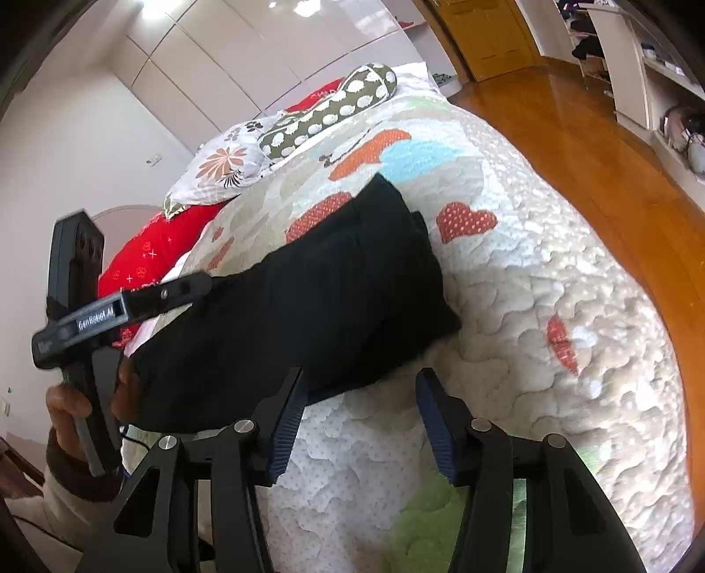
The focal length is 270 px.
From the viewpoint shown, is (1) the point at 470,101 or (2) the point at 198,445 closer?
(2) the point at 198,445

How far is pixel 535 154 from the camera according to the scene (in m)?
0.901

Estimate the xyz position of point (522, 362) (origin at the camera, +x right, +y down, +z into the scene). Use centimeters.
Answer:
(7.5, 2.7, 10.7)

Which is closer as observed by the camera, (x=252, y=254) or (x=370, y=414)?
(x=370, y=414)

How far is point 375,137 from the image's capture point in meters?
0.321

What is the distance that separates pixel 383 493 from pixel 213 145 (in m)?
1.073

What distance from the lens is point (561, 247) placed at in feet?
0.468

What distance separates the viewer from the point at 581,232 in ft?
0.498

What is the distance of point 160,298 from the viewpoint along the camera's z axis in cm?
14.7

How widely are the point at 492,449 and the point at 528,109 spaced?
193.0 cm

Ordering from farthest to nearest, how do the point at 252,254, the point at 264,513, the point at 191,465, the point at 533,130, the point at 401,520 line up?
the point at 533,130, the point at 252,254, the point at 264,513, the point at 401,520, the point at 191,465

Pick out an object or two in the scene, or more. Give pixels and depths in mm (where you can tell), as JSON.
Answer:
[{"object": "quilt", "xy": [551, 287], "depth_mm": 125}, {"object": "wood floor", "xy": [595, 146]}, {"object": "pants", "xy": [317, 291]}]

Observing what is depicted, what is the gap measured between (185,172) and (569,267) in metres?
1.075

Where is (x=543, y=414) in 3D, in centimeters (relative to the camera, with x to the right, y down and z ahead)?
(7.7, 4.6, 8.8)

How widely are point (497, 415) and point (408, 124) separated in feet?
1.162

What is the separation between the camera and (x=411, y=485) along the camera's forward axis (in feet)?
0.329

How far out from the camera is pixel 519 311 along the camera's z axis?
12.3cm

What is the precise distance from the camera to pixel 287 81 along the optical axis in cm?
149.5
